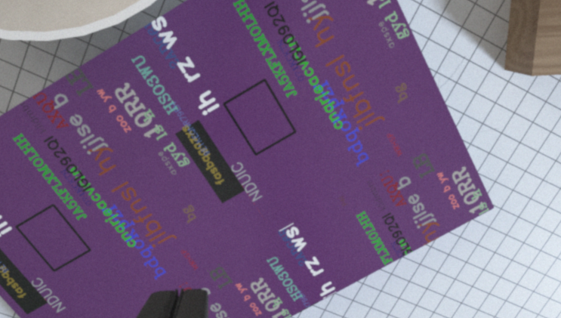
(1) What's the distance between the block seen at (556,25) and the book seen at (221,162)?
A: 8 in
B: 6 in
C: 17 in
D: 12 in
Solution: B
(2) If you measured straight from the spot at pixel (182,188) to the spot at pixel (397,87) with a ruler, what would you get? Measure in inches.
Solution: 4 in.
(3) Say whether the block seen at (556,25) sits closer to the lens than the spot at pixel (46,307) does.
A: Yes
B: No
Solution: A
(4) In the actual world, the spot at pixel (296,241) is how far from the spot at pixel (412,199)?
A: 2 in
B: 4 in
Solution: A
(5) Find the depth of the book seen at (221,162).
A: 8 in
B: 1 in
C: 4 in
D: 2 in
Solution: A
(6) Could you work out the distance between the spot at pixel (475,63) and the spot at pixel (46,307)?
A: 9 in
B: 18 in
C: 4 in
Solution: A
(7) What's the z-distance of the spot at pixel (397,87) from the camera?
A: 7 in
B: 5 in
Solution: A
